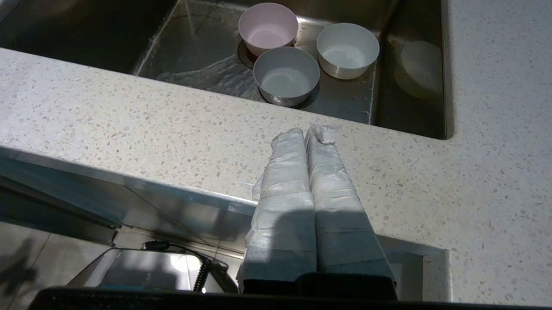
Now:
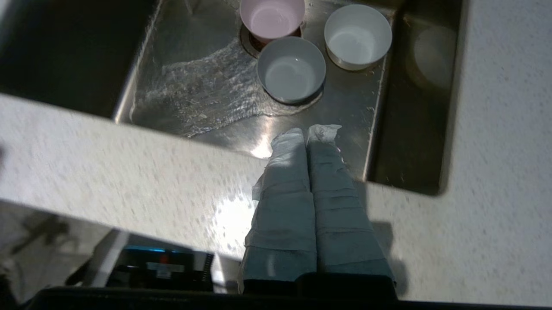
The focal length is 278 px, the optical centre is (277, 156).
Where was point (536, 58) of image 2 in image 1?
[516, 27]
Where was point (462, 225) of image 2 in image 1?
[478, 165]
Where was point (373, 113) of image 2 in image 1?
[368, 116]
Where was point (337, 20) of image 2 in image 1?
[328, 36]
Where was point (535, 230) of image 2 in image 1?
out of view
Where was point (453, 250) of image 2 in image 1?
[472, 189]
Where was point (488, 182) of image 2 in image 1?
[496, 126]
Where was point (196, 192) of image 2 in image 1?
[191, 132]
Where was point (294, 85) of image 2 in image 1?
[290, 91]
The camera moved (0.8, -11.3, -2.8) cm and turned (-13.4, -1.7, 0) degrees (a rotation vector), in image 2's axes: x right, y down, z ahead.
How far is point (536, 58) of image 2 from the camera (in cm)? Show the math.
Match in image 1: (516, 27)
Lens distortion: small
With the camera's turn undone = (516, 27) rotated by (13.4, 1.7, 0) degrees = (571, -69)
Disparity in y = -69 - 58 = -127 px
Pixels from centre = -69 - 156 = -225 px
Depth = (focal length * move down - pixels from centre * move ahead) / disparity = (278 * (-11.3) - (-225) * (-2.8)) / (-127) = (-3141.4 - 630) / (-127) = -3771.4 / (-127) = 29.7 cm
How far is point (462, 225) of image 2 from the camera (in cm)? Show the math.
Match in image 1: (478, 165)
Lens distortion: small
With the camera's turn undone = (478, 165) rotated by (13.4, 1.7, 0) degrees = (495, 99)
Disparity in y = 99 - 225 = -126 px
Pixels from centre = 99 - 156 = -57 px
Depth = (focal length * move down - pixels from centre * move ahead) / disparity = (278 * (-11.3) - (-57) * (-2.8)) / (-126) = (-3141.4 - 159.6) / (-126) = -3301 / (-126) = 26.2 cm
